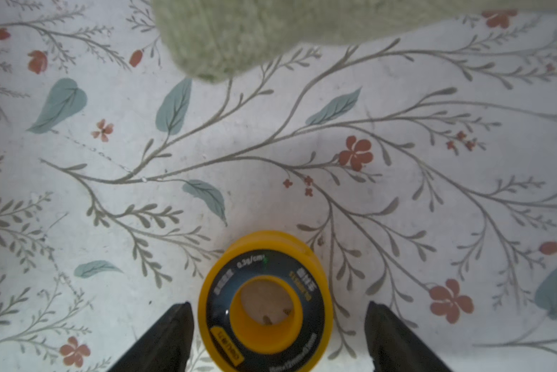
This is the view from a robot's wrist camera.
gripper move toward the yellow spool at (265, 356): 0.5 cm left / 1.2 cm down / 0.6 cm back
